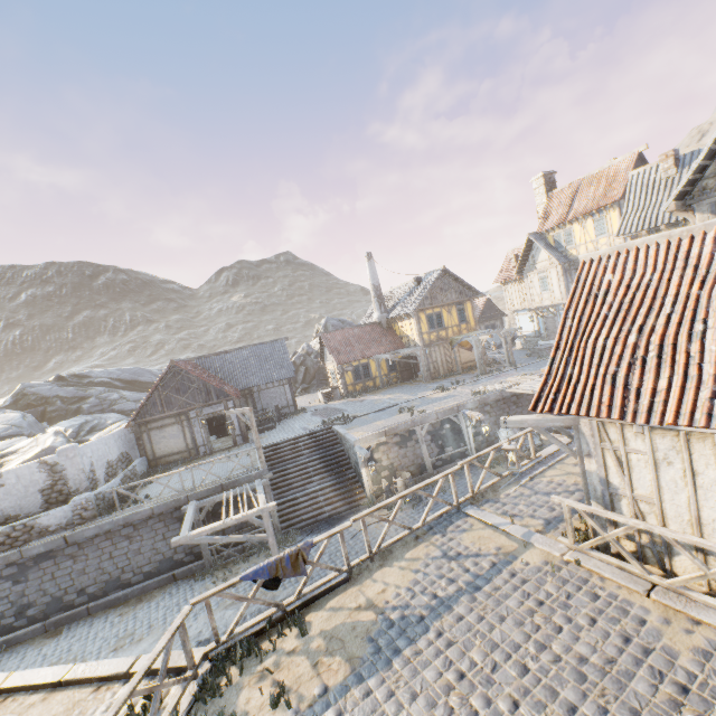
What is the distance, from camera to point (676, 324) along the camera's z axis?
635cm

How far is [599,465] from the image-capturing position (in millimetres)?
6840

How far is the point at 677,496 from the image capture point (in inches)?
231

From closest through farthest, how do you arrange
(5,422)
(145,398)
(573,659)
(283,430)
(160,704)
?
(573,659)
(160,704)
(145,398)
(283,430)
(5,422)

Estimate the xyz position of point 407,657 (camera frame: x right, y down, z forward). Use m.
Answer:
(0.83, 4.96, 5.94)

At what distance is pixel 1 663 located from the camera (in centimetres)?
1259

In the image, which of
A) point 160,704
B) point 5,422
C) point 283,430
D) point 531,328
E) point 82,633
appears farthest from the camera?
point 531,328

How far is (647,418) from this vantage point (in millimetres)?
5918

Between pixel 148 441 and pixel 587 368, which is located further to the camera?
pixel 148 441

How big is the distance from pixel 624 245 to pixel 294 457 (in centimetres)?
1756

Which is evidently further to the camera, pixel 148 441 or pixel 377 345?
pixel 377 345

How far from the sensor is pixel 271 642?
22.4ft

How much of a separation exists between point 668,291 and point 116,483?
21.6 m

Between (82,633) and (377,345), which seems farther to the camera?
(377,345)

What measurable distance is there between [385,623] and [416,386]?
73.5 ft

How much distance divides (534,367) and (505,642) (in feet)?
75.6

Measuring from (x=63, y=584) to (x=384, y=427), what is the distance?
14.9 metres

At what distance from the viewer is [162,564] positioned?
15250 millimetres

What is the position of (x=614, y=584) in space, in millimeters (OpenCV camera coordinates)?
(4625, 4081, 6449)

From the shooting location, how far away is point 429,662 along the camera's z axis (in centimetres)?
576

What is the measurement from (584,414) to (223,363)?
25.7m

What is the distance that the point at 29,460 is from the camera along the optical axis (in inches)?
712

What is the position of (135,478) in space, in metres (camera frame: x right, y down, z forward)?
(-11.76, 6.37, 18.95)
